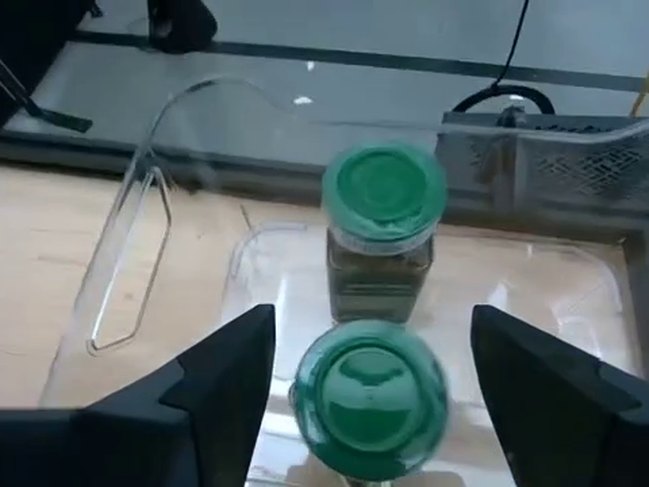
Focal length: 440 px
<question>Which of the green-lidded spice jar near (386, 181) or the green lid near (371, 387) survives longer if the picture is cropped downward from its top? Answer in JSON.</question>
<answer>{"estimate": "the green lid"}</answer>
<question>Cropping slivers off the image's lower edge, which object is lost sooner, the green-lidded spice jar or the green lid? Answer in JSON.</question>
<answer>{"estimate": "the green lid"}</answer>
